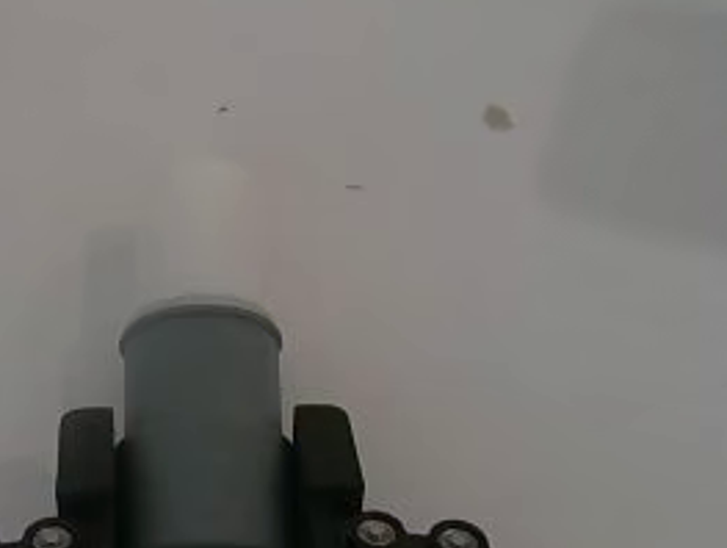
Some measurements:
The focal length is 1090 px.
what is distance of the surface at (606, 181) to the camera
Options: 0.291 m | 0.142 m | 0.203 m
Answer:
0.203 m
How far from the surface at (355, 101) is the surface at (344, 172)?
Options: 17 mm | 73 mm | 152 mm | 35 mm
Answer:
17 mm
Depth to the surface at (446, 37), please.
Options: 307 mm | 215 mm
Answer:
215 mm
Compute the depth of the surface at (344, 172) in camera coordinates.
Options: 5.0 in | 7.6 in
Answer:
7.6 in
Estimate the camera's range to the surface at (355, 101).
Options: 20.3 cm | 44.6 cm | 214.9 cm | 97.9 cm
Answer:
20.3 cm
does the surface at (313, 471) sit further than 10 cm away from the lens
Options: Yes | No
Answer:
Yes
